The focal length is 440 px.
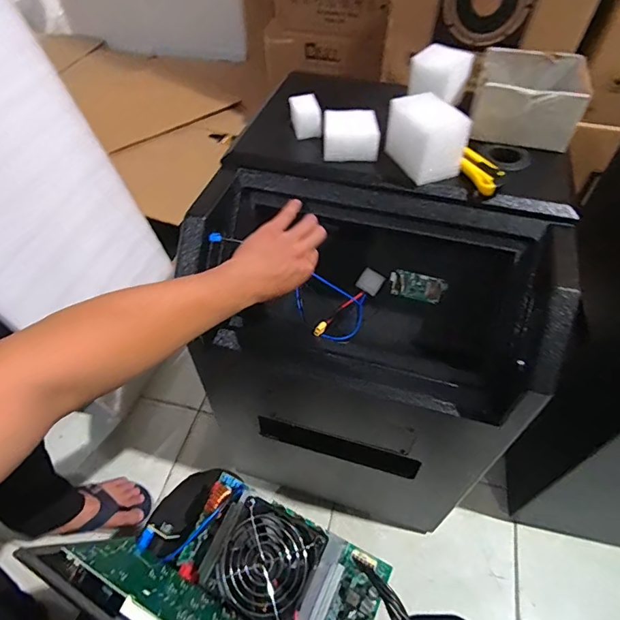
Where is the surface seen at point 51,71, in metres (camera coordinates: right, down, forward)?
(-0.490, -0.452, 0.829)

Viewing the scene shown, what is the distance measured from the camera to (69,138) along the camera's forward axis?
0.896 metres

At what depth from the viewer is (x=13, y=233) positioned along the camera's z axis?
809mm

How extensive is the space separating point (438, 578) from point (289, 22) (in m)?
1.511

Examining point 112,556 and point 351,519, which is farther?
point 351,519

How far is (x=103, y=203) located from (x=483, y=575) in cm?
115.9

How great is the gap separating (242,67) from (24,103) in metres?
1.145

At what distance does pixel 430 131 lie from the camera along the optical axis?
0.493 m

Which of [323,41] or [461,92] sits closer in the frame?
[461,92]

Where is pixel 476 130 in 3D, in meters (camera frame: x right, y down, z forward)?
(0.226, -0.243, 0.592)

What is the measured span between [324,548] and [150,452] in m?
0.853

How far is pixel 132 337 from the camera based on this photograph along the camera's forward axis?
14.75 inches

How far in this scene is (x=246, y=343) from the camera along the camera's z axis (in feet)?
2.263

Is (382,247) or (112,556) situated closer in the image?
(112,556)

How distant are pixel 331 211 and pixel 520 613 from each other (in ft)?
2.924

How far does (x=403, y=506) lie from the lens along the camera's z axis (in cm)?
93.9

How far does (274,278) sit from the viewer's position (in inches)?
20.92

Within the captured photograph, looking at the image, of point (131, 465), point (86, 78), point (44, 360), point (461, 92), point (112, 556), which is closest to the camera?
point (44, 360)

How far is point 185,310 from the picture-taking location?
0.422 m

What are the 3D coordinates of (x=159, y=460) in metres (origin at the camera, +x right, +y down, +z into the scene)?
(-0.371, 0.373, 1.081)

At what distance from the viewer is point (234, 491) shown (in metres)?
0.454

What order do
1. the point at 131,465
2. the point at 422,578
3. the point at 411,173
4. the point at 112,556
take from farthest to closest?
the point at 131,465
the point at 422,578
the point at 411,173
the point at 112,556

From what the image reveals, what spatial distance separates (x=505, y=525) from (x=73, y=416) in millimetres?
1090
